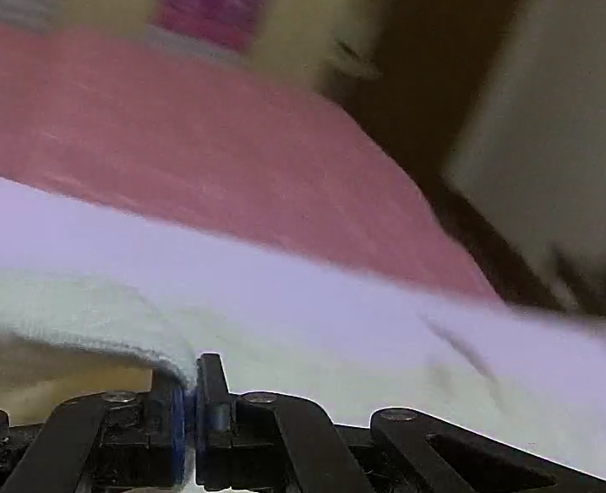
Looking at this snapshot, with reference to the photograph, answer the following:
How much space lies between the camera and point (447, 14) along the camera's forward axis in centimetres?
295.4

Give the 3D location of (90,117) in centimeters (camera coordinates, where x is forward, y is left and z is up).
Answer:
(106.3, 37.0, 22.8)

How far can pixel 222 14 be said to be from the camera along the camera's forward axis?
2.27 metres

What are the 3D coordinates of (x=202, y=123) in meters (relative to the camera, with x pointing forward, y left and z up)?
(1.270, 0.201, 0.250)

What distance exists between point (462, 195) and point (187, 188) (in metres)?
2.81

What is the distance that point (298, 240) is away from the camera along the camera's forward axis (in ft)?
3.30

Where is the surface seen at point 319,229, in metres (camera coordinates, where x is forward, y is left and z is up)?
(1.075, -0.027, 0.028)

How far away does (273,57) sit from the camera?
2.42 meters

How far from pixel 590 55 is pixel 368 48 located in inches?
45.59

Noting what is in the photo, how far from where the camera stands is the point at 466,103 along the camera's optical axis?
10.650 ft

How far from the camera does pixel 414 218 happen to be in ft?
4.36

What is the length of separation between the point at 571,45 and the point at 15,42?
2717 mm

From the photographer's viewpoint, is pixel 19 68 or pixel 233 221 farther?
pixel 19 68

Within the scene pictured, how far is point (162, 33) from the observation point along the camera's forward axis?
223.3cm

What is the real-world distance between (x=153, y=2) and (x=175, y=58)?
702 millimetres

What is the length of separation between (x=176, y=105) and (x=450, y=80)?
2.20 metres

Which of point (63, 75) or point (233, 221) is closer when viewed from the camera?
point (233, 221)

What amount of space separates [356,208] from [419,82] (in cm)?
208.2

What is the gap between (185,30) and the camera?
2254mm

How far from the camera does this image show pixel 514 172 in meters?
3.29
